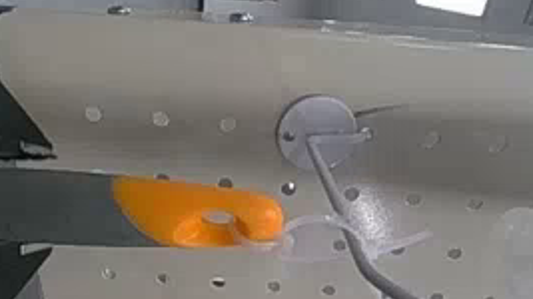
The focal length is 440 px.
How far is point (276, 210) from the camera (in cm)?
10.8
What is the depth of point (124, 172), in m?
0.198
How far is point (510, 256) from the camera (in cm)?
11.9
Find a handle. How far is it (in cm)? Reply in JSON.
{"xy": [168, 206], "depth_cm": 10.4}
